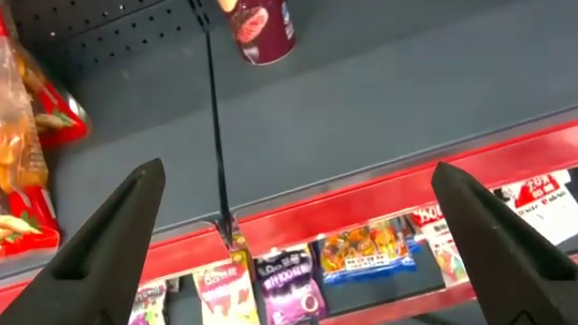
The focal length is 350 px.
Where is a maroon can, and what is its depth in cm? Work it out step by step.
Pixel: (255, 6)
Endpoints: (231, 28), (289, 15)
Size in pixels = sqrt((289 - 231)^2 + (28 - 15)^2) = 59 px
Real size ≈ 5.9 cm
Distance from the camera = focal length * real size / size in pixels = 350 * 5.9 / 59 = 35.0 cm
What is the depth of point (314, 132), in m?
0.309
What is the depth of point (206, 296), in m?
0.667
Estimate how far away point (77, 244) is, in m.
0.087
